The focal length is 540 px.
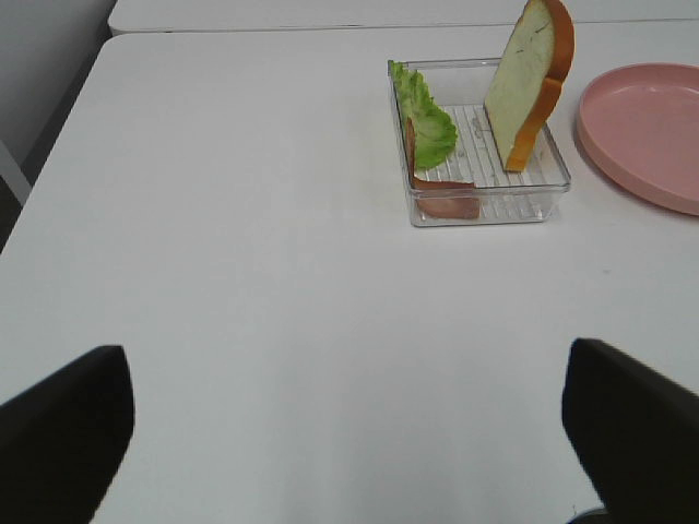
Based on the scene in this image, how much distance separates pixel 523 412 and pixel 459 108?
34.0cm

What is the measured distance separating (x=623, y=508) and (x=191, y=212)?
17.41 inches

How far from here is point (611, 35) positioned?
676 mm

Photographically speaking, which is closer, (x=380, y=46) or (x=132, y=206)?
(x=132, y=206)

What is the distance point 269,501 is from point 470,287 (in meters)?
0.217

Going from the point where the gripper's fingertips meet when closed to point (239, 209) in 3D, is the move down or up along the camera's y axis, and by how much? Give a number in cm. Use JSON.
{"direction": "up", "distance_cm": 5.9}

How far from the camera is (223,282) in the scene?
1.447 feet

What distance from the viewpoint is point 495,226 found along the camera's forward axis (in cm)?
47.8

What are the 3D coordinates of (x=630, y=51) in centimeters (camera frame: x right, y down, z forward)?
(33.9, -22.4, 65.2)

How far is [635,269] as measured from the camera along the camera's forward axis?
1.464 ft

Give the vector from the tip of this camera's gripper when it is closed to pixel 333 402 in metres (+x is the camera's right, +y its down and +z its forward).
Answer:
(-0.010, 0.082, 0.253)

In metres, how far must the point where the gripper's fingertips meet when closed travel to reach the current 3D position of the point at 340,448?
0.256

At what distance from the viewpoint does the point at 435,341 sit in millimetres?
404

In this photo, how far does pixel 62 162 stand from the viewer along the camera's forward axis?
0.537 metres

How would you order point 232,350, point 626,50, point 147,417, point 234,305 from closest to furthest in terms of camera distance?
point 147,417, point 232,350, point 234,305, point 626,50

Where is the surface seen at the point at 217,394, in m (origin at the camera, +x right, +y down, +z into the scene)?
(-0.091, 0.109, 0.379)

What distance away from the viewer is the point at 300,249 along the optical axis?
0.462 metres

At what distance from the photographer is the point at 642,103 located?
579 millimetres

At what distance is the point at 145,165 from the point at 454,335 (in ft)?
1.113

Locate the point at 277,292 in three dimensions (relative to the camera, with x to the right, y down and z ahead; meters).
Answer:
(-0.056, 0.043, 0.434)

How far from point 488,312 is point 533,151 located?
182mm

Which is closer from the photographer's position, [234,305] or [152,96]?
[234,305]

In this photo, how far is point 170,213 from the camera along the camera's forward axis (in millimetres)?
492

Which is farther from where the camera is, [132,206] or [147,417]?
[132,206]

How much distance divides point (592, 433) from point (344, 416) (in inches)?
10.81

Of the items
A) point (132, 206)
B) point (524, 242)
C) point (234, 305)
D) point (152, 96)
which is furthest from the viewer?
point (152, 96)

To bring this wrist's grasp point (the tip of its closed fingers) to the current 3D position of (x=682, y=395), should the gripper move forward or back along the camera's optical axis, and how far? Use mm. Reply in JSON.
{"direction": "back", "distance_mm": 28}
